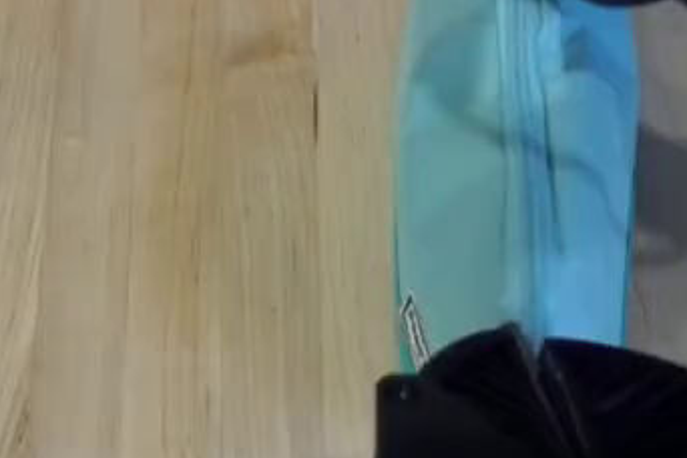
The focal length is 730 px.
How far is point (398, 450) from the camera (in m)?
0.125
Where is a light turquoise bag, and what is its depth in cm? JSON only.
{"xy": [521, 81], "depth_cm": 24.9}
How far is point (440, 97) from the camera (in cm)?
26.8
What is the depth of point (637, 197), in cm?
31.6
